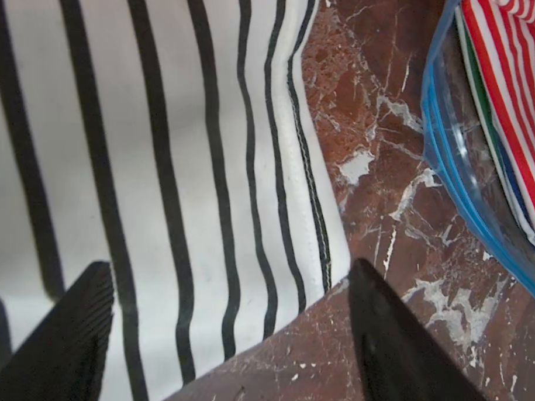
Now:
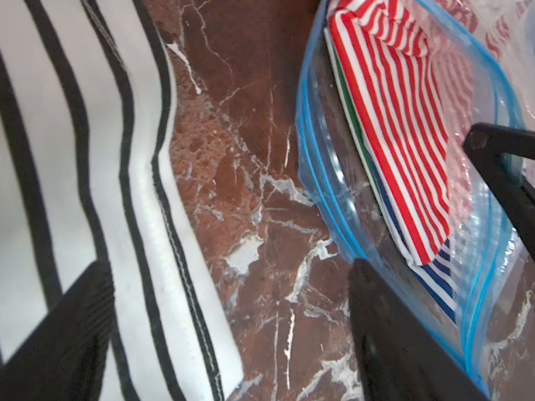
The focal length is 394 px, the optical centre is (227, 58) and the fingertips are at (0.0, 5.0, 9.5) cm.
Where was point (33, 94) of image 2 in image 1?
out of view
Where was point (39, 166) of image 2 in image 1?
[213, 38]
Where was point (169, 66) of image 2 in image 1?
out of view
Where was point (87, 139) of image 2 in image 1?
[248, 23]
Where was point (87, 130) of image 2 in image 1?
[249, 13]
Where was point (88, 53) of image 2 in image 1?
out of view
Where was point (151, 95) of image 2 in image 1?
out of view
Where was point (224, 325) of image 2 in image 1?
[338, 223]
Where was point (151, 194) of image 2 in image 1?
[285, 90]
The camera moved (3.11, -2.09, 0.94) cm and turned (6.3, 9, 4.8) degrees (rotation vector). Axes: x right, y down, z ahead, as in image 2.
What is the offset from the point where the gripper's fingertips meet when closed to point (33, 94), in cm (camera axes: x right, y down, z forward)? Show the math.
In image 1: out of view, so can't triangulate
Estimated depth: about 12.7 cm
Right of the camera = (x - centre x) * depth / focal length = (33 - 227) * 12.7 / 394 = -6.3 cm
Down from the camera = (y - centre y) * depth / focal length = (94 - 58) * 12.7 / 394 = 1.2 cm
From the fingertips = (right, down, depth) - fingertips = (-6.3, 1.2, 12.7) - (0.0, 5.0, 9.5) = (-6.3, -3.8, 3.2) cm
Between the fingers? no
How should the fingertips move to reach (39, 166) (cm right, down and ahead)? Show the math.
In image 1: (213, 38)
Lens distortion: small
Corrected for the turn = (213, 38) rotated by (-6.3, -9, -4.8) degrees = (150, 85)
Disparity in x = 150 - 39 = 111 px
Pixels from centre = 150 - 227 = -77 px
Depth = (focal length * move right - pixels from centre * move ahead) / disparity = (394 * 3.11 - (-77) * 0.94) / 111 = (1225.34 - (-72.38)) / 111 = 1297.72 / 111 = 11.7 cm
Right of the camera: about -5.6 cm
Down from the camera: about 3.0 cm
From the fingertips = (right, down, depth) - fingertips = (-5.6, 3.0, 11.7) - (0.0, 5.0, 9.5) = (-5.6, -2.0, 2.2) cm
Between the fingers? no
